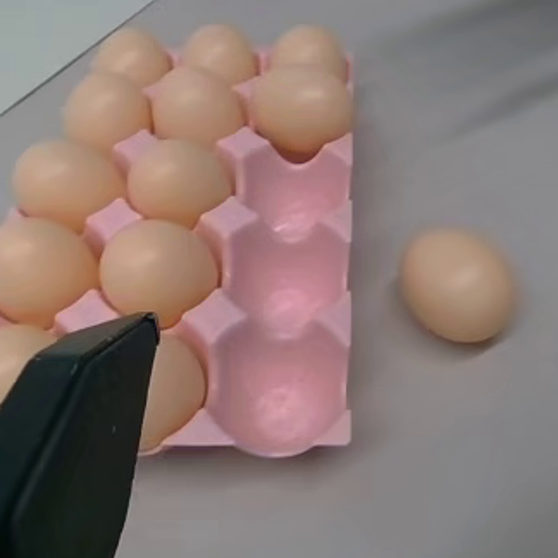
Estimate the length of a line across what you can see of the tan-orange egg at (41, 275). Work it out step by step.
Physical size ≈ 3.6 cm
Endpoints: (0, 228), (66, 305)
Size in the image = √((66 − 0)² + (305 − 228)²) = 101 px
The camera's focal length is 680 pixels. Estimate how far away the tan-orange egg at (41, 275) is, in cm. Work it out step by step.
Distance from the camera = focal length × physical size / size in the image = 680 × 3.6 / 101 = 24.2 cm
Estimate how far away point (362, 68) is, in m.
0.37
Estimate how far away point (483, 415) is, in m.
0.23
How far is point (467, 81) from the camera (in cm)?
35.8
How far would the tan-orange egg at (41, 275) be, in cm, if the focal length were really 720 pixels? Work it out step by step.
Distance from the camera = focal length × physical size / size in the image = 720 × 3.6 / 101 = 25.7 cm
